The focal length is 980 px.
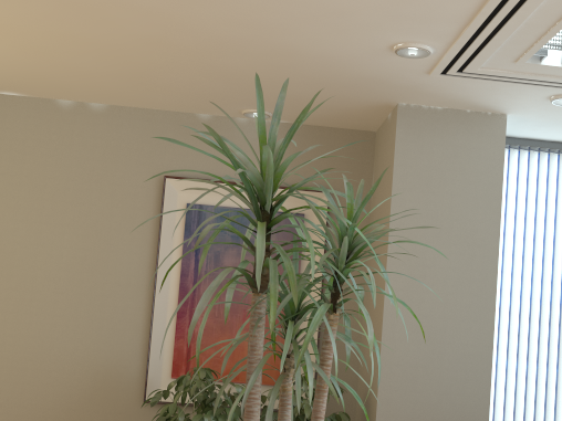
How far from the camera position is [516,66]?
230 inches

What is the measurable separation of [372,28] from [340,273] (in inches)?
116

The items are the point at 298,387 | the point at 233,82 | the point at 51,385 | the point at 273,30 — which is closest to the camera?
the point at 298,387

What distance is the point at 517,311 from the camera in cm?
753

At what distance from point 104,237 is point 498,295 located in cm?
308

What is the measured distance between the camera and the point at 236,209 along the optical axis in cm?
761

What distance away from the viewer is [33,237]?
296 inches

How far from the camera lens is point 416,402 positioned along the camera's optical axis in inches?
260

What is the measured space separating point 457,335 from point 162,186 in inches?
101

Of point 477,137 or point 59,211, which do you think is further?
point 59,211

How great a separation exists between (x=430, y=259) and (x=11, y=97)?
344 cm

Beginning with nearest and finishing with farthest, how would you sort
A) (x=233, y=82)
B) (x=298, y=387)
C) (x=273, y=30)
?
(x=298, y=387), (x=273, y=30), (x=233, y=82)

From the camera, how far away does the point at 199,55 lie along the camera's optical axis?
6.20 m

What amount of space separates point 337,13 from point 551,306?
349 cm

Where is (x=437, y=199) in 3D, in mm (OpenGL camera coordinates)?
(1099, 77, -6813)

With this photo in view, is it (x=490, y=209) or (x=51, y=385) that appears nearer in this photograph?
(x=490, y=209)

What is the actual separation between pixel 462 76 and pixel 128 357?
329 centimetres

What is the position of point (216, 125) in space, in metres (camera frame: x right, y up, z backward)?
(-0.50, 0.66, -7.73)

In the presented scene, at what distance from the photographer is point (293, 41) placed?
5744 mm

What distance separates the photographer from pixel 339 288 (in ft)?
9.45

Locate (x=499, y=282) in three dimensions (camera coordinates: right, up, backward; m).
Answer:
(1.71, -0.56, -7.55)

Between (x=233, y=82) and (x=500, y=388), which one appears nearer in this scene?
(x=233, y=82)

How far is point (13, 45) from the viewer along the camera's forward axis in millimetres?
6346
